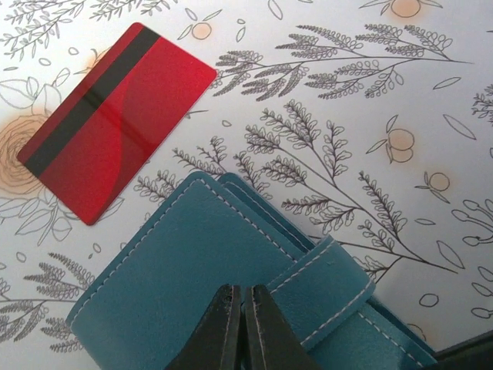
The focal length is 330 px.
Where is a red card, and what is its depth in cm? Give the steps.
Pixel: (103, 131)
Opposite edges: (53, 192), (175, 46)
Size in the image = sqrt((175 - 53)^2 + (192 - 46)^2) = 190 px
Actual size: about 8.5 cm
Depth = focal length * actual size / size in the image = 330 * 8.5 / 190 = 14.8 cm
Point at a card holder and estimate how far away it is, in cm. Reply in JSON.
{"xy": [216, 239], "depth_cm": 10.7}
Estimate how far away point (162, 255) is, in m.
0.108
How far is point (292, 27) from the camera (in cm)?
14.6
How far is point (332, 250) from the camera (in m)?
0.102
